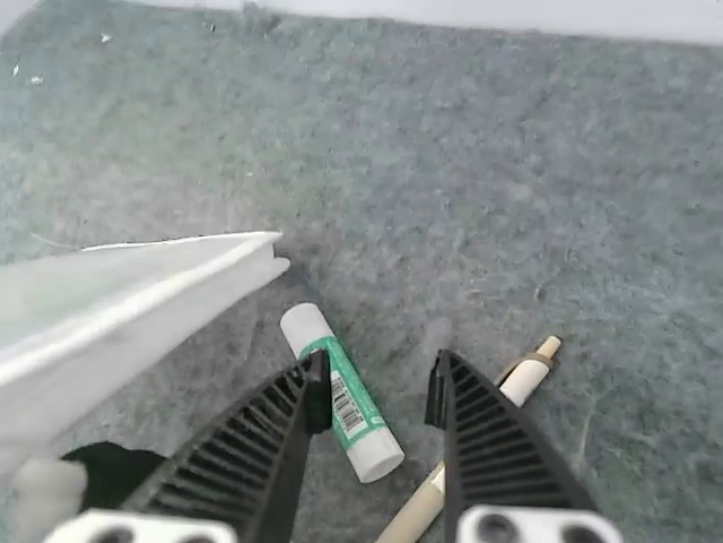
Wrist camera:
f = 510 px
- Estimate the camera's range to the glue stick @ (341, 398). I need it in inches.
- That's 8.6 in.
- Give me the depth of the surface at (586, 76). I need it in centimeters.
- 27.4 cm, roughly.
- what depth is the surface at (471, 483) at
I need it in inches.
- The depth is 3.4 in.
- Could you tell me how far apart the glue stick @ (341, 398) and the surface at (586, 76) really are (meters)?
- Roughly 0.212 m in a straight line.
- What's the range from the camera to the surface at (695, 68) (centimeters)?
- Estimated at 26.0 cm.
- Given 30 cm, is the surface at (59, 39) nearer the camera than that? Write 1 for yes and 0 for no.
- 0
